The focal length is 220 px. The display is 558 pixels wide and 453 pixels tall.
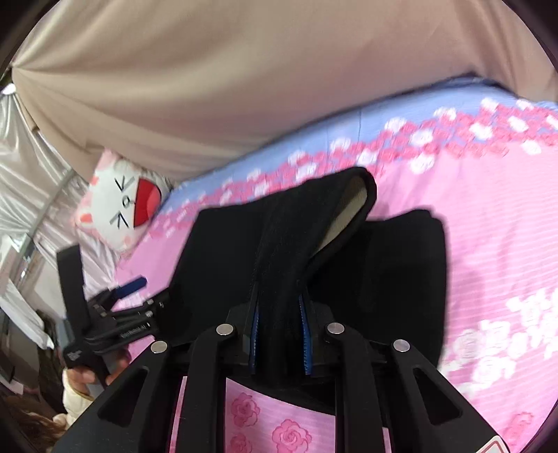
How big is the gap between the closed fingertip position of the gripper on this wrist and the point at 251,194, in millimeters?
316

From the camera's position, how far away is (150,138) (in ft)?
1.61

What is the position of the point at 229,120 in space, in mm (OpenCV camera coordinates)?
(-109, -242, 409)

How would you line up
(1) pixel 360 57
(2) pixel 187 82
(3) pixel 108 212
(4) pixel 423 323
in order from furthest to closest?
(3) pixel 108 212 > (2) pixel 187 82 > (1) pixel 360 57 > (4) pixel 423 323

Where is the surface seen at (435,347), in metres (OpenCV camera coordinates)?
(0.111, 0.083, 0.106)

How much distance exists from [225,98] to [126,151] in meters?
0.49

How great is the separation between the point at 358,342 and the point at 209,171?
0.68m

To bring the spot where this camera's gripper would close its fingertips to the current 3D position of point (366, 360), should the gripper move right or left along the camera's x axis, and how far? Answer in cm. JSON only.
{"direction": "right", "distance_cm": 2.6}

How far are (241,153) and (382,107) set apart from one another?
37.4cm

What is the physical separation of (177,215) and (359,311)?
2.007 feet

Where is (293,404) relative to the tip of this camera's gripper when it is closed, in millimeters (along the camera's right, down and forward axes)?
(11, 109, 9)

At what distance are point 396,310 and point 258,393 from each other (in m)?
0.15

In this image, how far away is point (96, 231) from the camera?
63.2 centimetres

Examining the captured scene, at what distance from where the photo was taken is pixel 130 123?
425 mm

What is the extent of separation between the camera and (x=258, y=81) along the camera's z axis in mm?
301

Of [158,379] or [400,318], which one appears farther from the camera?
[400,318]

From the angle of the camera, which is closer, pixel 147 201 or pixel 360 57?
pixel 360 57

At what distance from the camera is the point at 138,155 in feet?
1.91

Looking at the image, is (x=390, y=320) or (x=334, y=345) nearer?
(x=334, y=345)

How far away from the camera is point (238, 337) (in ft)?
0.24

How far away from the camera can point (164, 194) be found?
2.504 ft

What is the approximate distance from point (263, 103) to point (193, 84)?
0.14m

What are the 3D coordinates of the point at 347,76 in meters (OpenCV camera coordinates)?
(0.115, -0.266, 0.282)

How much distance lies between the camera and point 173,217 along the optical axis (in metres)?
0.62

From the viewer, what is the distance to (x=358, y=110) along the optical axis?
1.207 feet

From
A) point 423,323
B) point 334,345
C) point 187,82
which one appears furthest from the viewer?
point 187,82

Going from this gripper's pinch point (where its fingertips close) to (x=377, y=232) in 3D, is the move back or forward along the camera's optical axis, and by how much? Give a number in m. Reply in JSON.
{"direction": "forward", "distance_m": 0.056}
